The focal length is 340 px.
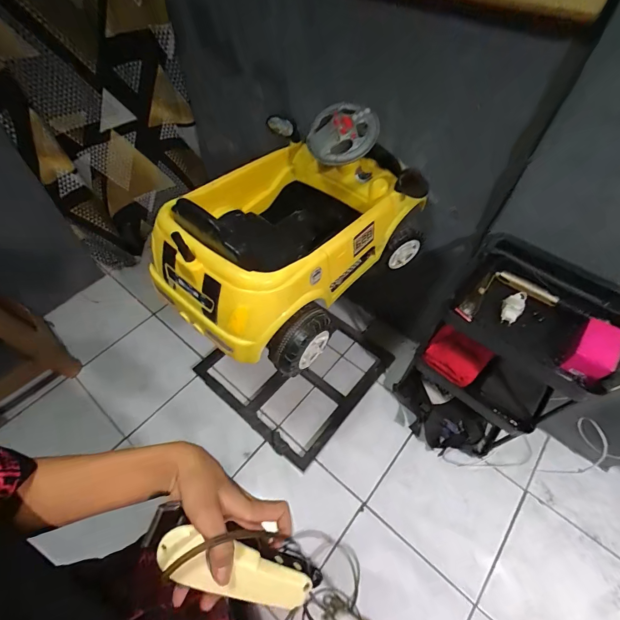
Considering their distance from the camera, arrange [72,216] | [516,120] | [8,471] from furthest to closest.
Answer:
1. [72,216]
2. [516,120]
3. [8,471]

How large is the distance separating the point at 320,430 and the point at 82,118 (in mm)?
1557

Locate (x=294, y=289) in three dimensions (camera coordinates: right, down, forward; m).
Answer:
(-0.028, -0.037, 0.624)

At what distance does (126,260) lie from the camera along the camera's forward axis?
5.692ft

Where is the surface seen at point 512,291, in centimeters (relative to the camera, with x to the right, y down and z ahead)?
(53.9, -4.9, 90.3)

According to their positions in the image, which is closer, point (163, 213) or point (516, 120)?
point (163, 213)

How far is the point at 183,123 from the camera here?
165.0 centimetres

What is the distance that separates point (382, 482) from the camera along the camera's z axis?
1182 mm

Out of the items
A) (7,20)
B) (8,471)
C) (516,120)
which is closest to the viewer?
(8,471)

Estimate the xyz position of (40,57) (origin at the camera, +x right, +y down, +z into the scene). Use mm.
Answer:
(-921, -865, 1158)

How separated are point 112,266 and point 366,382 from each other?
4.614ft

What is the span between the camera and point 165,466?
0.33 metres

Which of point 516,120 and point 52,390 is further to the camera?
point 52,390

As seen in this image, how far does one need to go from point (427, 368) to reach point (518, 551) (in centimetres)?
64.0

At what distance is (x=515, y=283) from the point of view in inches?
35.38

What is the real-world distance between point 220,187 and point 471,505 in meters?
1.26

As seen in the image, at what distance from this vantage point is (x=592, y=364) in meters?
0.75

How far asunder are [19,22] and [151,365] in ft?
4.15

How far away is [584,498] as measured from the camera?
1147mm

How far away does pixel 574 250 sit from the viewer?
0.84 meters

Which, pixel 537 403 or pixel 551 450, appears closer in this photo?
pixel 537 403

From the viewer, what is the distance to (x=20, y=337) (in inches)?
47.15

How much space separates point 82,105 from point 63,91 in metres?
0.07
